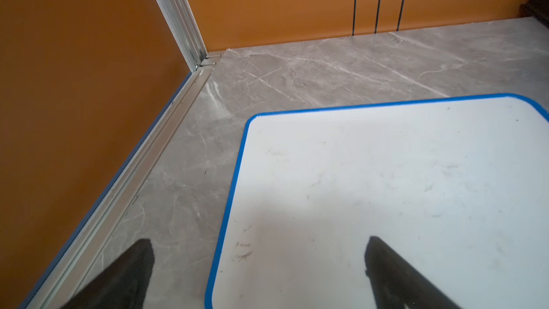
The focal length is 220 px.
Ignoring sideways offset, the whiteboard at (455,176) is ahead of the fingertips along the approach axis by 9 centimetres.
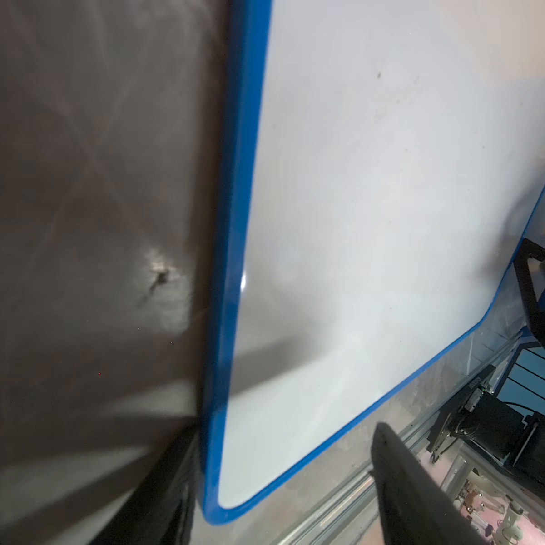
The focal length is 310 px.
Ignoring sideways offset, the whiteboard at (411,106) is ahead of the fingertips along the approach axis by 4 centimetres.
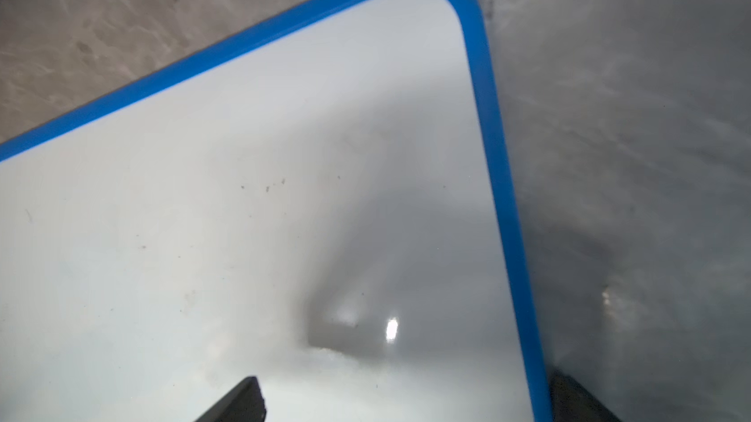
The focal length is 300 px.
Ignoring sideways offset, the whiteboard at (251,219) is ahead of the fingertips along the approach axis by 4 centimetres.
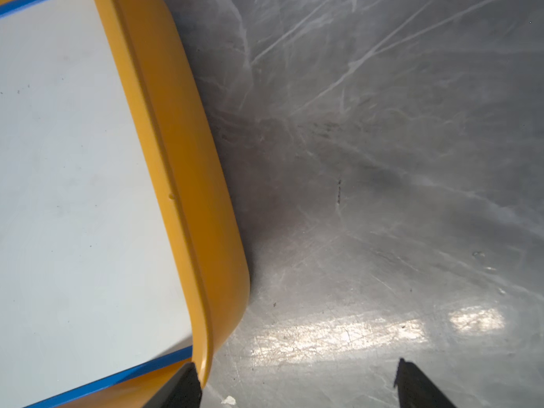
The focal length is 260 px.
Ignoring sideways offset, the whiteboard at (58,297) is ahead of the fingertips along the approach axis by 7 centimetres.
